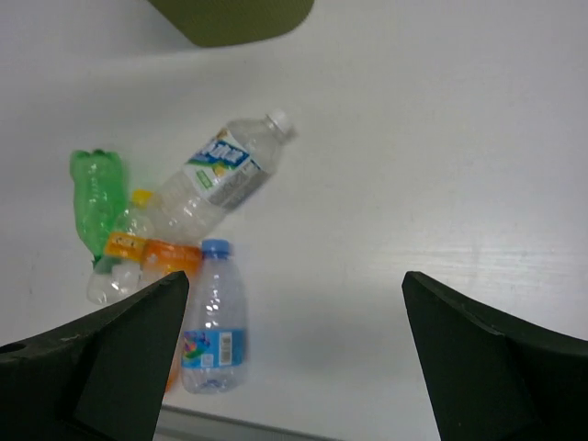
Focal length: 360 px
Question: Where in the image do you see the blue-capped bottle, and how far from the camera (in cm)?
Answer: column 213, row 322, 39.9 centimetres

